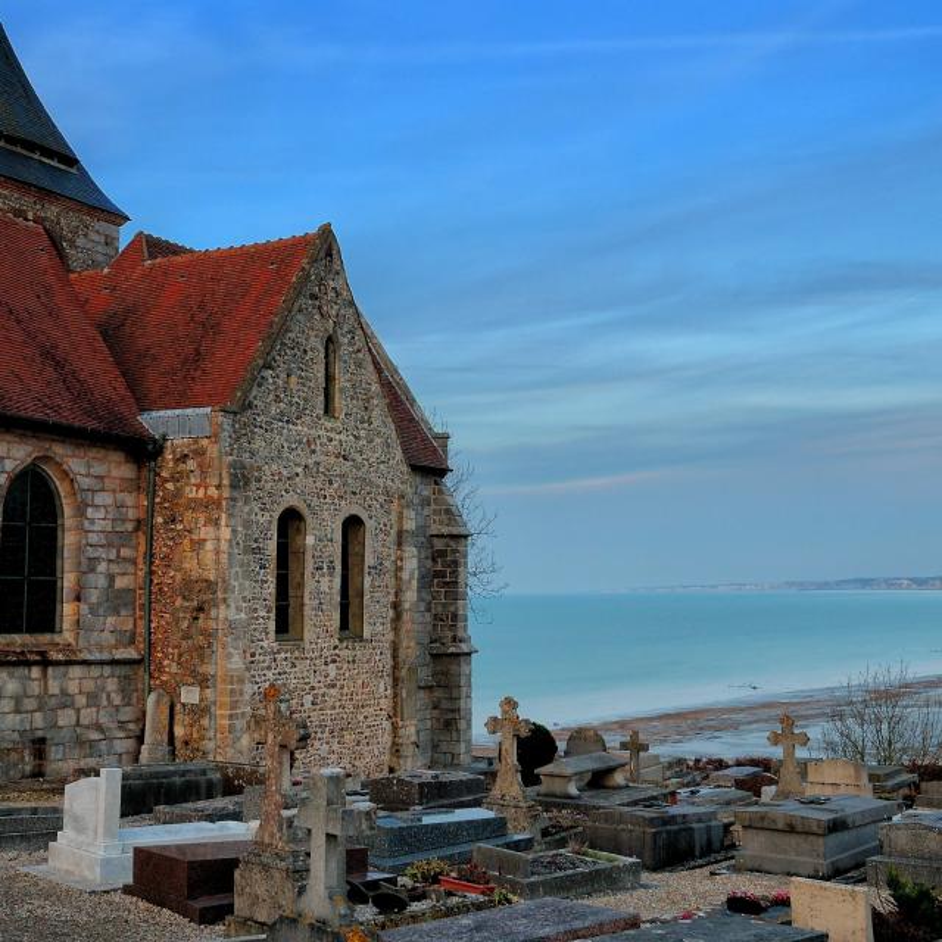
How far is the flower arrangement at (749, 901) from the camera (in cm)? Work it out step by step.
Opposite edges: (725, 901), (769, 905)
Physical size ≈ 38.2 cm
Size in pixels = sqrt((769 - 725)^2 + (905 - 901)^2) = 44 px
Focal length ≈ 1210 px
Depth = focal length * physical size / size in pixels = 1210 * 38.2 / 44 = 1050.5 cm
